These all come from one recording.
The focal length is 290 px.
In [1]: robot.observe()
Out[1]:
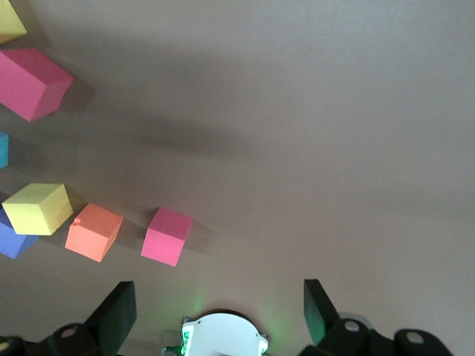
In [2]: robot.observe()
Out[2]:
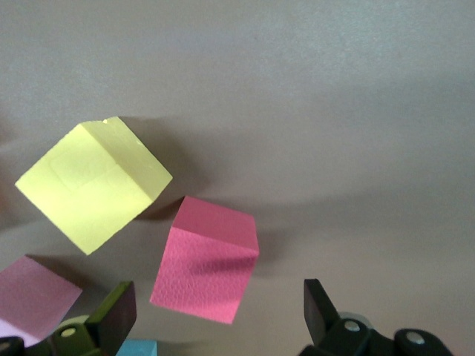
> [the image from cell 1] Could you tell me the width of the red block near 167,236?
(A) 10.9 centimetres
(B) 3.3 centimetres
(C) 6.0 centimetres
C
